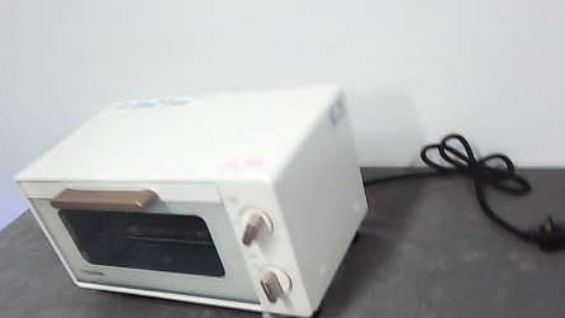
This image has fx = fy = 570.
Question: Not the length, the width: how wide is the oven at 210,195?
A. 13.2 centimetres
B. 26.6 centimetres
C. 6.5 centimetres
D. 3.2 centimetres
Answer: B. 26.6 centimetres

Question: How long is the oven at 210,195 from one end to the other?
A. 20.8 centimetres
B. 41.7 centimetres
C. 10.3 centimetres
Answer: B. 41.7 centimetres

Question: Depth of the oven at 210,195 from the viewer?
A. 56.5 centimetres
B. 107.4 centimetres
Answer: A. 56.5 centimetres

